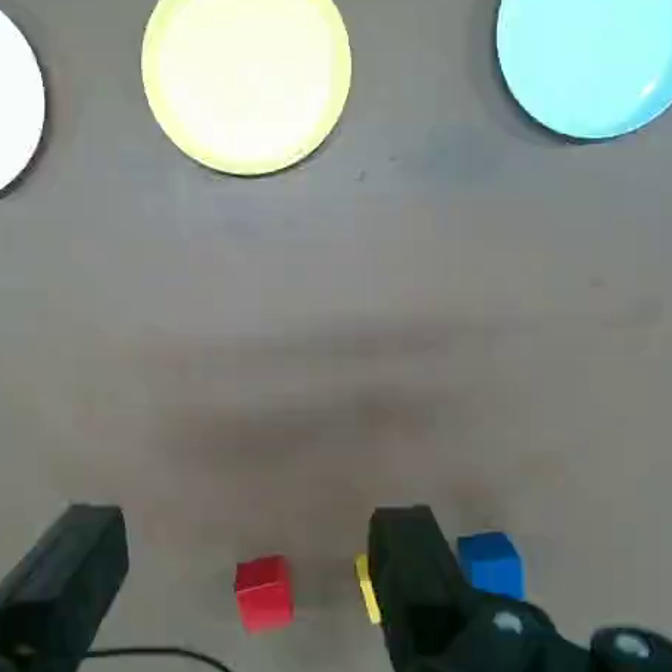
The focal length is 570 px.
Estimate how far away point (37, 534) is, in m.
0.598
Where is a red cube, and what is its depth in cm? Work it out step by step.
Location: (262, 591)
Opposite edges: (260, 557), (268, 628)
Size in the image = √((268 − 260)² + (628 − 557)²) = 71 px
Actual size ≈ 6.9 cm
Distance from the camera = focal length × actual size ÷ size in the image = 570 × 6.9 ÷ 71 = 55.4 cm
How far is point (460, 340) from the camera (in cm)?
56.6
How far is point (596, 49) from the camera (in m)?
0.516
